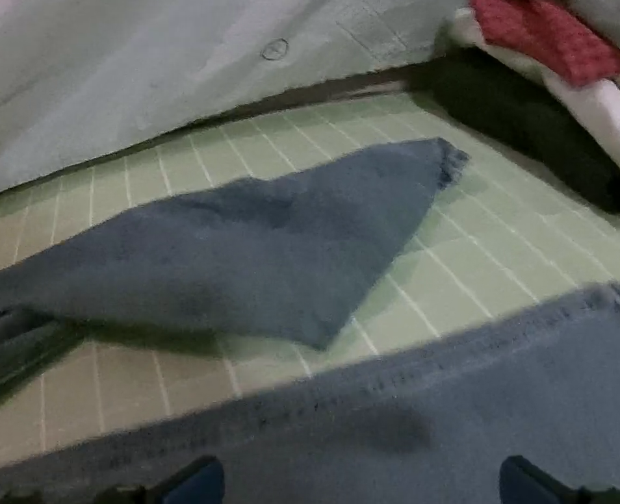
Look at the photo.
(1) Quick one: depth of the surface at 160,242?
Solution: 29.9 centimeters
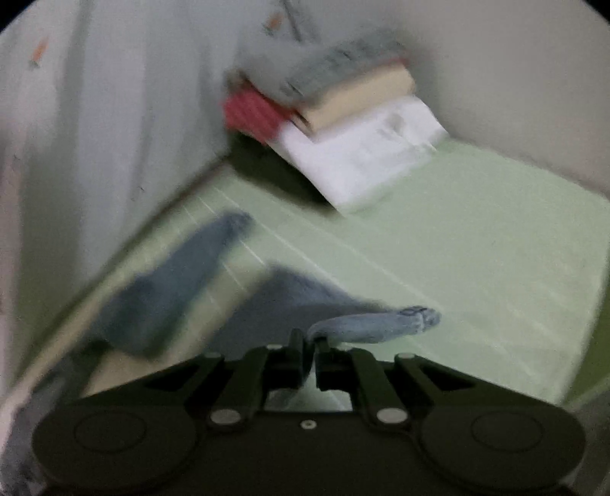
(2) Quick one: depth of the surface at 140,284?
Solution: 35.0 centimeters
